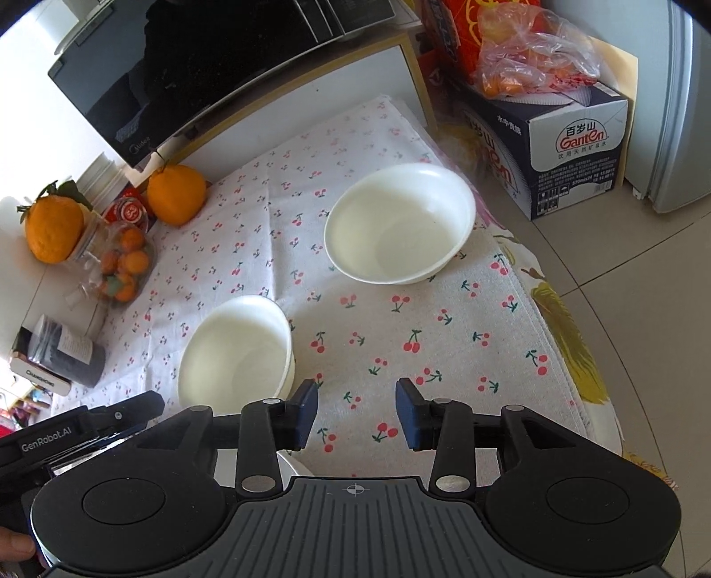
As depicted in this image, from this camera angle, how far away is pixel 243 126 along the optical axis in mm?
440

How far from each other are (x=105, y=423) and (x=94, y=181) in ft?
1.405

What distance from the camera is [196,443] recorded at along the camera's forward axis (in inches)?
2.70

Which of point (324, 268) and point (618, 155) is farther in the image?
point (618, 155)

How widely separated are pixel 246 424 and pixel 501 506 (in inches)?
2.54

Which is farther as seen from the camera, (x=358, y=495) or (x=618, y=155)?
(x=618, y=155)

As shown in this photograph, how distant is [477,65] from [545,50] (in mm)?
145

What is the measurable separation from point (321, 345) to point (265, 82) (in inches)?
17.24

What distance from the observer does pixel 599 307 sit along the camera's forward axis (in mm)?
459

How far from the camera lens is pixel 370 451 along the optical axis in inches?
7.92

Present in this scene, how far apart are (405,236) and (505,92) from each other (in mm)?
388

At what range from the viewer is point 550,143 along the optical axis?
431mm

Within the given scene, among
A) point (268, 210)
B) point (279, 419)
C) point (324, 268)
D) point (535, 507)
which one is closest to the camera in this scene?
point (535, 507)

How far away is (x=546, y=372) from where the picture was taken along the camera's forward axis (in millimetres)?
181

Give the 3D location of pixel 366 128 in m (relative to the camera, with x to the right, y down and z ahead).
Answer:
(0.012, -0.233, 0.391)

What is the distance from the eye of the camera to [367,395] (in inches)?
8.77

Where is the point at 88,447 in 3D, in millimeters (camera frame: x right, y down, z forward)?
(-153, 80, 129)

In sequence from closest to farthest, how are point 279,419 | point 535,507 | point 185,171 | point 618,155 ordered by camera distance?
point 535,507, point 279,419, point 185,171, point 618,155

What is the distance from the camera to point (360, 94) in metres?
0.438

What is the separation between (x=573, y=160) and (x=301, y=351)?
1.849ft

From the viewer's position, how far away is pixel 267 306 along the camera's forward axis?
0.241 meters

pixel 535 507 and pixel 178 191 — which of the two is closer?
pixel 535 507

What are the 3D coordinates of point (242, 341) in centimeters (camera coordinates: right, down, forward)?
(-9.9, 3.0, 27.3)
